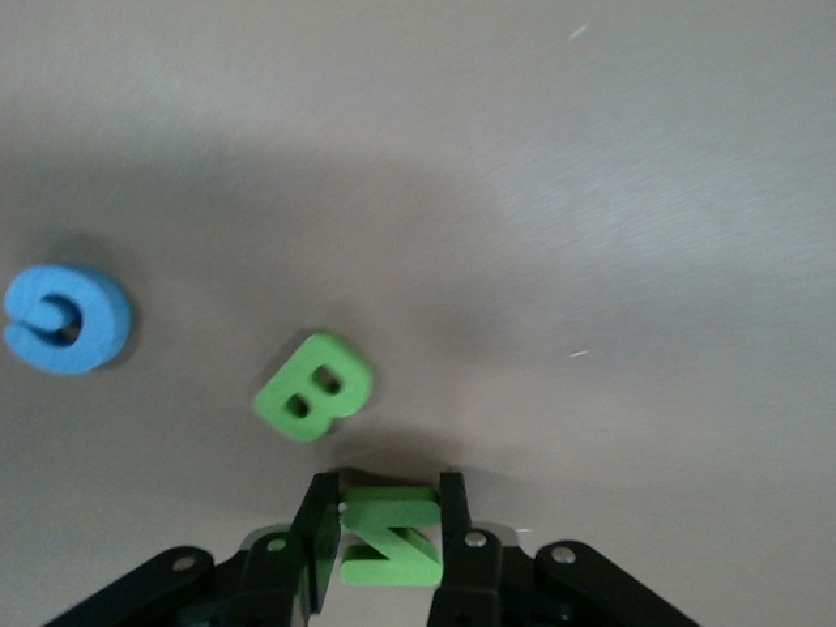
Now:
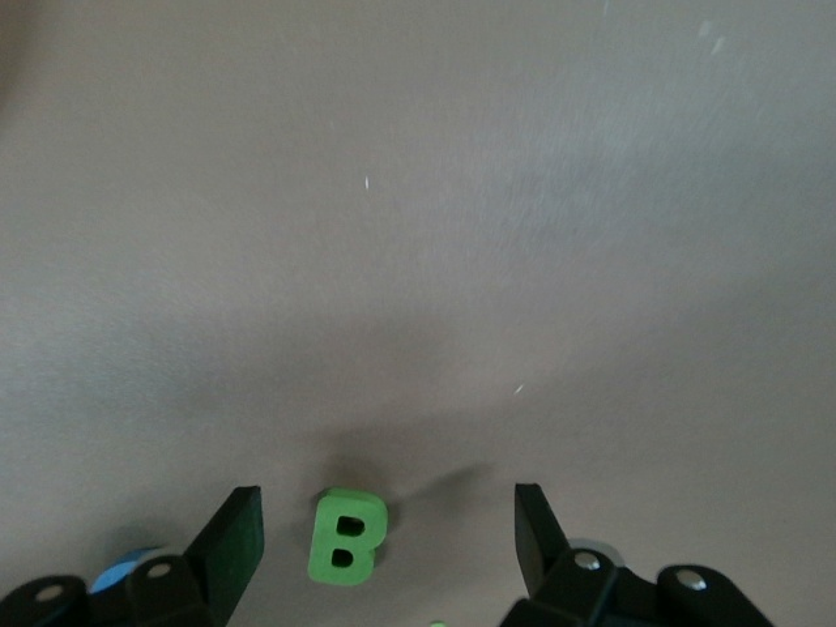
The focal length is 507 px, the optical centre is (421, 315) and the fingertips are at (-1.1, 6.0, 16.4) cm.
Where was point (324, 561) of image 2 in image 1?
[277, 398]
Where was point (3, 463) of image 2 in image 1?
out of view
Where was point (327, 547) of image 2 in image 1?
[289, 386]
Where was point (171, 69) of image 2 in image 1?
out of view
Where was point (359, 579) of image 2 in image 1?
[302, 437]
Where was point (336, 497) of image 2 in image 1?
[330, 343]
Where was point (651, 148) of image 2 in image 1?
out of view
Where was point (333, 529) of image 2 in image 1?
[308, 372]
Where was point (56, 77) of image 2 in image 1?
out of view
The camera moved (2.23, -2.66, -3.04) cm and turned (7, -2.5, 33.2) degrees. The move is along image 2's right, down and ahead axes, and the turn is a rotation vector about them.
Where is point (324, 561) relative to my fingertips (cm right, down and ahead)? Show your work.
Same point in image 1: (277, 398)
Lens distortion: small
Without the rotation = (277, 398) rotated by (-7, 2.5, -33.2) degrees = (383, 521)
Disparity in x = 383 − 324 = 59 px
Pixels from centre = 383 − 421 = -38 px
Depth = (focal length × move right − pixels from centre × move ahead) / disparity = (507 × 2.23 − (-38) × (-3.04)) / 59 = (1130.61 − 115.52) / 59 = 1015.09 / 59 = 17.2 cm
Right of the camera = (x − centre x) × depth / focal length = (324 − 421) × 17.2 / 507 = -3.3 cm
Down from the camera = (y − centre y) × depth / focal length = (561 − 315) × 17.2 / 507 = 8.3 cm
Offset = (right, down, depth) − fingertips = (-3.3, 8.3, 17.2) − (-1.1, 6.0, 16.4) = (-2.2, 2.3, 0.8) cm
Is that point where the fingertips would close? no
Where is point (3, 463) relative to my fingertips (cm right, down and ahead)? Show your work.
Same point in image 1: out of view, so can't triangulate
Estimated depth ≈ 17.1 cm
Right of the camera ≈ -14.3 cm
Down from the camera ≈ 5.0 cm
Offset = (right, down, depth) − fingertips = (-14.3, 5.0, 17.1) − (-1.1, 6.0, 16.4) = (-13.2, -1.0, 0.7) cm
Is that point where the fingertips would close? no
